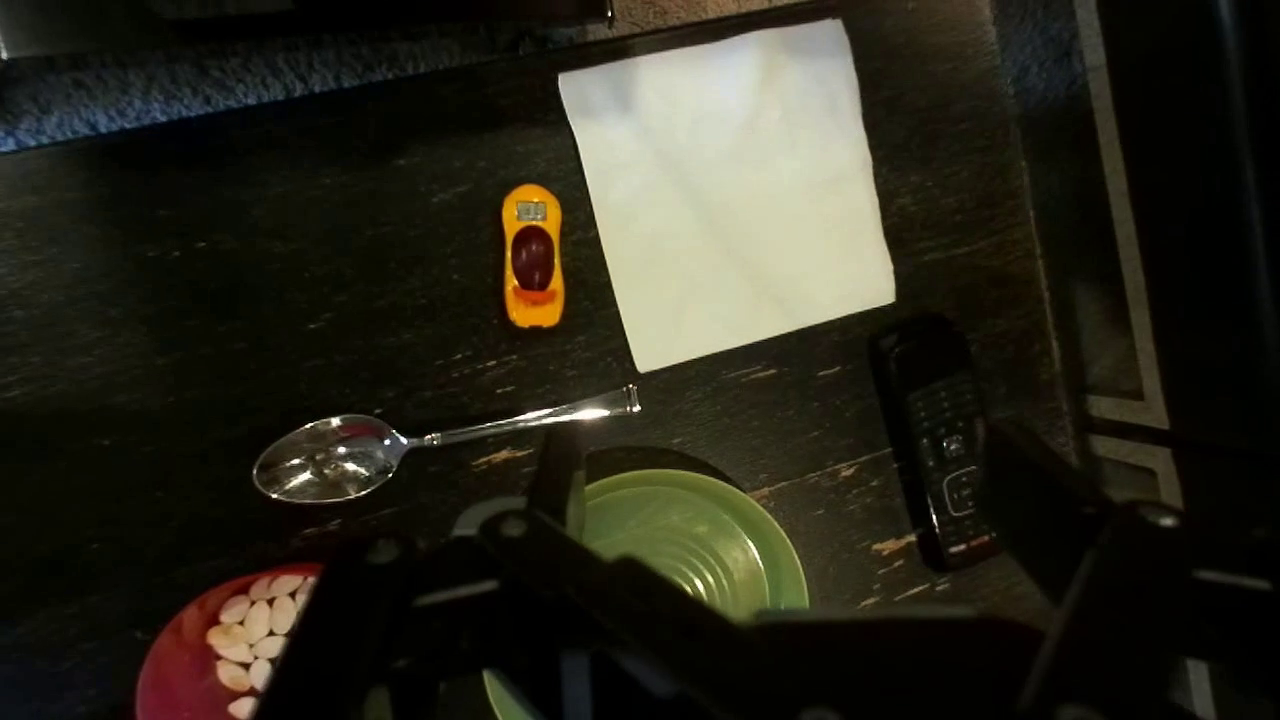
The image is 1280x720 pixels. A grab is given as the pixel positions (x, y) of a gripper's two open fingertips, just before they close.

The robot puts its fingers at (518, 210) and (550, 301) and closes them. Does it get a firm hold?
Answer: No

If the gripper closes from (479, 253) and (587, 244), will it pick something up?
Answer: Yes

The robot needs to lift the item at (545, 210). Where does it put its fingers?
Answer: [[485, 254], [582, 256]]

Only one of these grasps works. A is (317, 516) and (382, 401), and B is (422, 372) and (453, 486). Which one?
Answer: A

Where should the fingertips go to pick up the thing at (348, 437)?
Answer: [[343, 392], [368, 511]]

